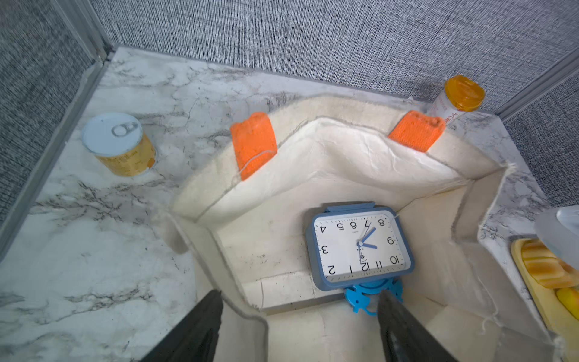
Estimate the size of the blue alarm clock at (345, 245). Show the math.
True span ≈ 14.8 cm
Opposite edges: (308, 253), (403, 233)
Apparent span = √((403 − 308)² + (253 − 233)²) = 97 px
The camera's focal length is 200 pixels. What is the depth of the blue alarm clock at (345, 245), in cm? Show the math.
Distance = focal length × true span / apparent span = 200 × 14.8 / 97 = 30.5 cm
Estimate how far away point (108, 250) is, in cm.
28.8
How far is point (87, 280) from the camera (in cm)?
27.0
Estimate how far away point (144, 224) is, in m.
0.312
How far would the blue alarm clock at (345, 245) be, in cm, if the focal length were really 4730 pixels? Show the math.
Distance = focal length × true span / apparent span = 4730 × 14.8 / 97 = 721.7 cm
